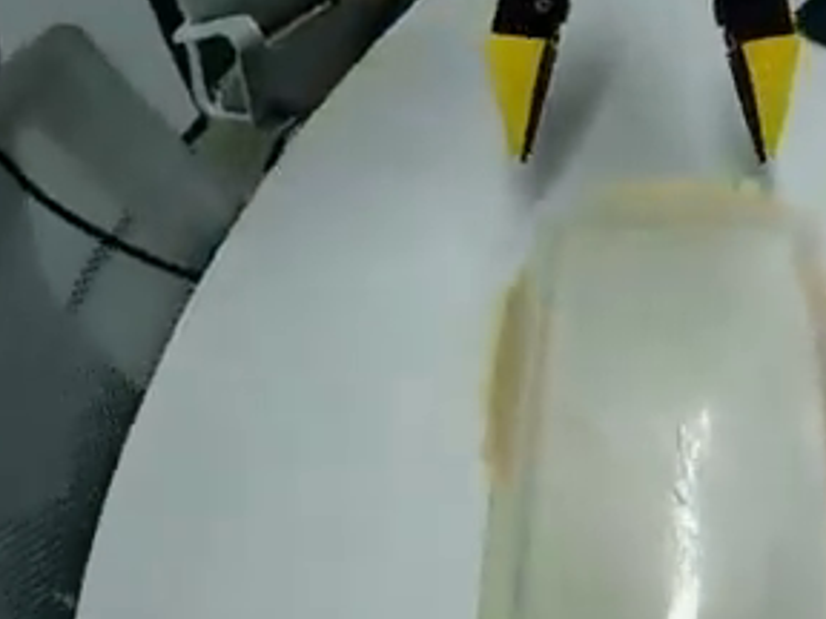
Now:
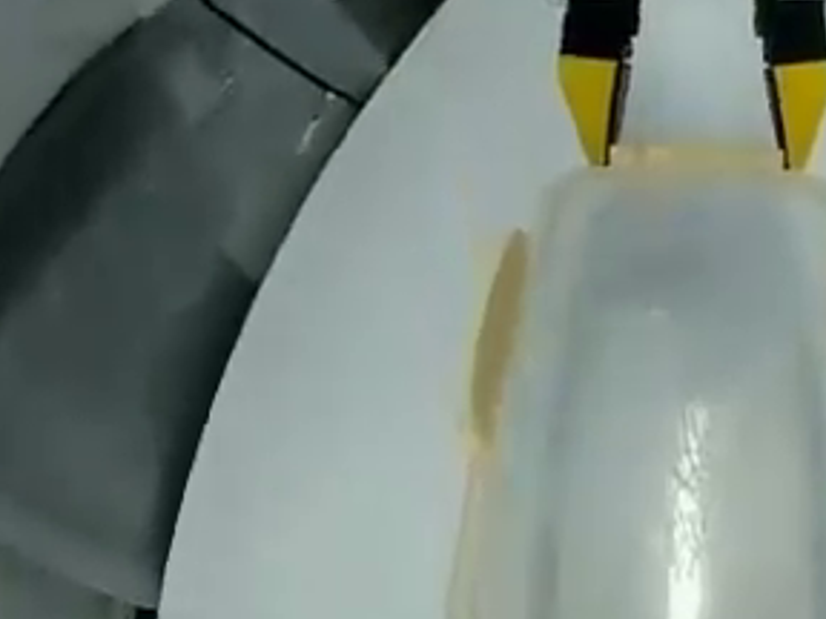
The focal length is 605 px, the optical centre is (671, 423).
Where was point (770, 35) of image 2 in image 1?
moved
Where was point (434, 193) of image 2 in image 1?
[245, 588]
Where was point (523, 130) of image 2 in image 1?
[390, 437]
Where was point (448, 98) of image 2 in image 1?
[288, 316]
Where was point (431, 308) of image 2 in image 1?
out of view
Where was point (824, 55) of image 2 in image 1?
moved
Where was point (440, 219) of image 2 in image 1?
out of view
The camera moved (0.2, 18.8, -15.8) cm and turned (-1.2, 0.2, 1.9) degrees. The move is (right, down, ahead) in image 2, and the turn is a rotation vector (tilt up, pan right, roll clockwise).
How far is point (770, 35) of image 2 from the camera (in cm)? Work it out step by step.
Match in image 1: it moved, so can't triangulate
Depth ≈ 17.0 cm
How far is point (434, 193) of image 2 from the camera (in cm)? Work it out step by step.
Match in image 1: (245, 588)
Lens distortion: too large to triangulate
Depth ≈ 31.2 cm
